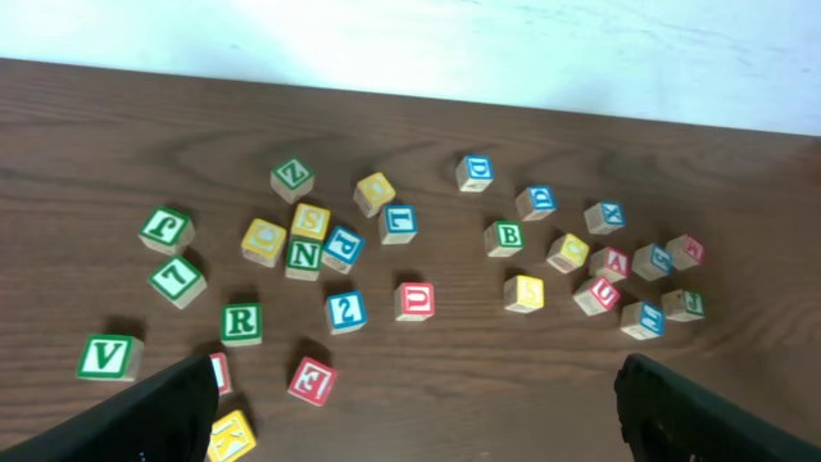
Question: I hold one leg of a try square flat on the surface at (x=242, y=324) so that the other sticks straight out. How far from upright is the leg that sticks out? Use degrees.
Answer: 2 degrees.

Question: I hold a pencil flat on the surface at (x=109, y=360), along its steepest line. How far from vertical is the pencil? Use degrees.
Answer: 90 degrees.

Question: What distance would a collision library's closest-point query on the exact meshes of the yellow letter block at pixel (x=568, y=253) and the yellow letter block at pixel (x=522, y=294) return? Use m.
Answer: 0.047 metres.

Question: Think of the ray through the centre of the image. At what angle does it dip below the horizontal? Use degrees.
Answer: 62 degrees.

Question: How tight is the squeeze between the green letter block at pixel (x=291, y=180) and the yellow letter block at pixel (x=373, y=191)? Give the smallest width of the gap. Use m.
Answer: 0.042 metres.

